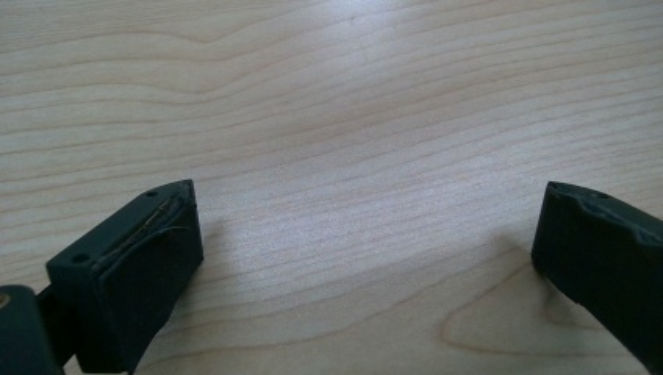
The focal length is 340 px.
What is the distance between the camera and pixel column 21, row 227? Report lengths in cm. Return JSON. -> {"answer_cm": 10.1}
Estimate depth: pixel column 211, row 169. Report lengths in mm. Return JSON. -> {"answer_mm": 109}
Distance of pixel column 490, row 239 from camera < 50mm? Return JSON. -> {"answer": false}
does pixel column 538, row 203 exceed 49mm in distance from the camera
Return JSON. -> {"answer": true}
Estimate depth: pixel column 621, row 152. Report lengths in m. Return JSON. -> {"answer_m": 0.111}
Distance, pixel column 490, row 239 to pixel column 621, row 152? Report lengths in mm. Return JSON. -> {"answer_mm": 56}
